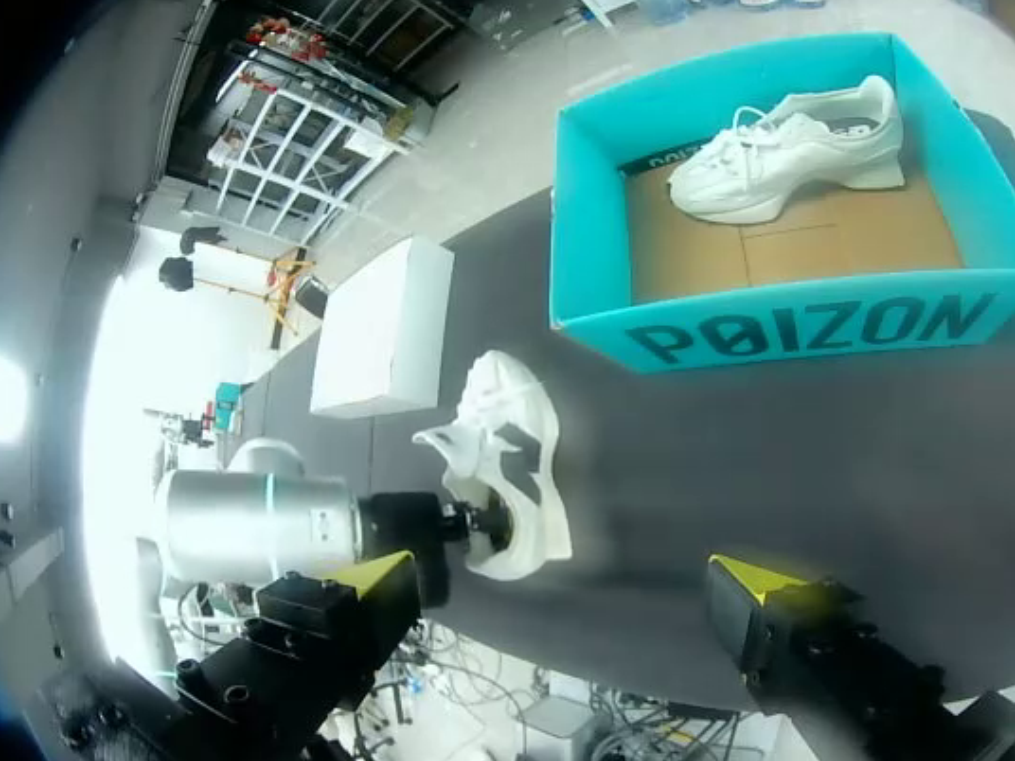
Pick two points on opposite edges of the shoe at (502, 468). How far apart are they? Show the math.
Physical size: about 24.4 cm
Edges: (465, 382), (543, 563)
Size in pixels = sqrt((543 - 465)^2 + (563 - 382)^2) = 197 px
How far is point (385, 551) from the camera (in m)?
0.318
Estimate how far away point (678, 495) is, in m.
0.397
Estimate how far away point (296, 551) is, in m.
0.254
